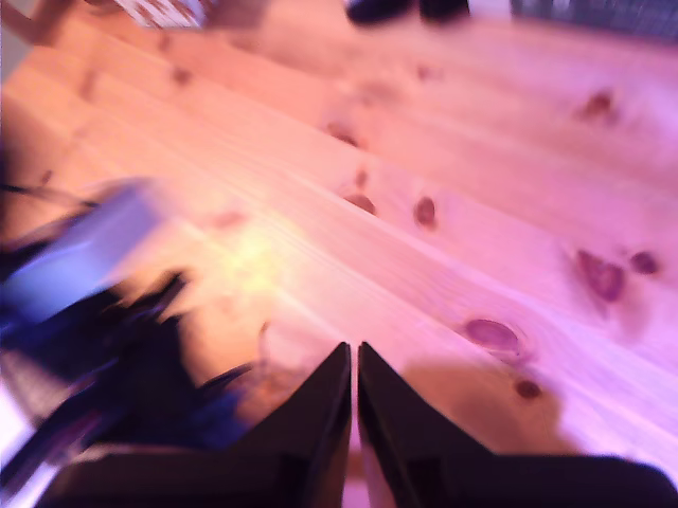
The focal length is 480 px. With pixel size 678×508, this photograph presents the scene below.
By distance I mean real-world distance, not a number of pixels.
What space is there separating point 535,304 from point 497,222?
0.066 meters

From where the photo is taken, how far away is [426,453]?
0.077 m

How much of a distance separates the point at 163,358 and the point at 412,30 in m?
0.368

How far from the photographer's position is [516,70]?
39.3 centimetres

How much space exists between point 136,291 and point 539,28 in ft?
1.405

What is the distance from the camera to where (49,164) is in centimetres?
59.5

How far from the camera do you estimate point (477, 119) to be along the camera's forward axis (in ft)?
1.281

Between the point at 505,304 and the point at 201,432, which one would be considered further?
the point at 505,304

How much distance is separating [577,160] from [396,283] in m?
0.157

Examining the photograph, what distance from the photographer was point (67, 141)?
1.968ft

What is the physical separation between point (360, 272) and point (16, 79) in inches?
26.21

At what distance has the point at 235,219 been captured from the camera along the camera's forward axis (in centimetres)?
44.8

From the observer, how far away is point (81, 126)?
0.601m

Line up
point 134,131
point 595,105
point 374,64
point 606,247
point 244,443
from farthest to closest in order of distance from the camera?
point 134,131, point 374,64, point 595,105, point 606,247, point 244,443

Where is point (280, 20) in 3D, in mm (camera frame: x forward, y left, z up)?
(533, 73, 262)

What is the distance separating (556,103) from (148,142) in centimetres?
41.8

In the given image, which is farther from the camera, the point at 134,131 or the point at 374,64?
the point at 134,131

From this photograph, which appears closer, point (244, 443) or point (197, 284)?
point (244, 443)

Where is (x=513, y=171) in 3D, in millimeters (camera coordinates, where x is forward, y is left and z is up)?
(362, -126, 64)

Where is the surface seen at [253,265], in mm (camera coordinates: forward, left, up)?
(421, 81, -7)

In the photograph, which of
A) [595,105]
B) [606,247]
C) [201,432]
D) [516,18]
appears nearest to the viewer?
[201,432]

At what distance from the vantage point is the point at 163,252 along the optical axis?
0.466m

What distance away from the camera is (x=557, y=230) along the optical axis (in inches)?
13.13
